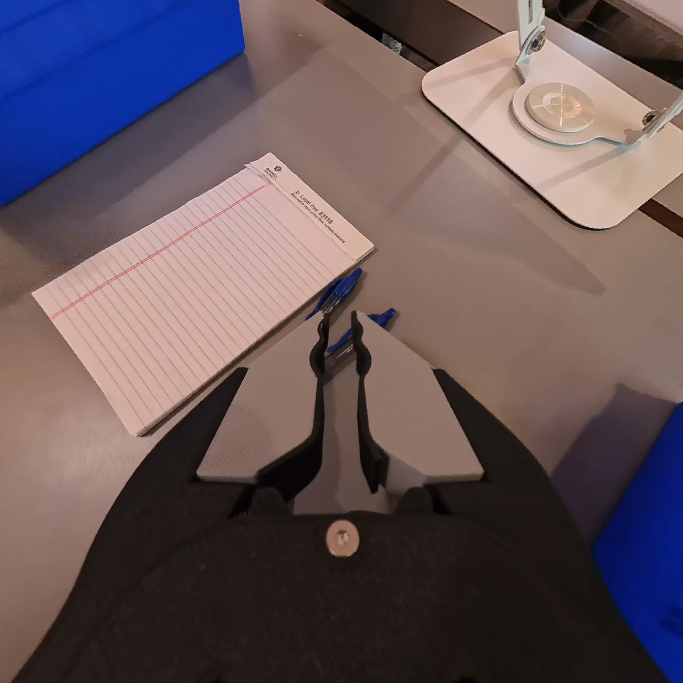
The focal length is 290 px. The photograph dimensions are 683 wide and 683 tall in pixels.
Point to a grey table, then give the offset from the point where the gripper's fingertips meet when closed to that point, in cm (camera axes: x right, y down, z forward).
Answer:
(462, 266), offset (9.3, -4.3, 6.8)

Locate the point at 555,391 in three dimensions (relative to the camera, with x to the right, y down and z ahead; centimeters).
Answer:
(14.3, 3.4, 19.2)

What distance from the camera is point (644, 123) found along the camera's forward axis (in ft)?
0.82

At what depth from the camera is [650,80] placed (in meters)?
0.30

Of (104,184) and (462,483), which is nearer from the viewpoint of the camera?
(462,483)

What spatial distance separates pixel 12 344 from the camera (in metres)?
0.19

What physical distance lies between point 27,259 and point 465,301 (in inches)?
12.72

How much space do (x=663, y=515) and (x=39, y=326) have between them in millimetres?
381

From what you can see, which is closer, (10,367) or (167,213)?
(10,367)

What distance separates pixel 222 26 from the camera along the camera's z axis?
259 mm

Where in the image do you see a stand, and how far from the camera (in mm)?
(554,140), 255 mm

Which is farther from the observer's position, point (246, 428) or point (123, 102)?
point (123, 102)

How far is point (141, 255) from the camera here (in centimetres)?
21.3

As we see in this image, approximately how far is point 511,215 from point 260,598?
28.6 centimetres

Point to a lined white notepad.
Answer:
(192, 281)

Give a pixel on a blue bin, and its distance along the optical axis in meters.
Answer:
[110, 81], 0.229 meters

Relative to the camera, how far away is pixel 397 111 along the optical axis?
27.2 cm

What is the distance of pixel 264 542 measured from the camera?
0.05 meters

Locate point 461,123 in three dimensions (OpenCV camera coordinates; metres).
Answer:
(0.111, -0.202, 0.265)

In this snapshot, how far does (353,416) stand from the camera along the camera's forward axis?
183mm

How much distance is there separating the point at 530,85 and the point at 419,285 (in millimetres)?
249
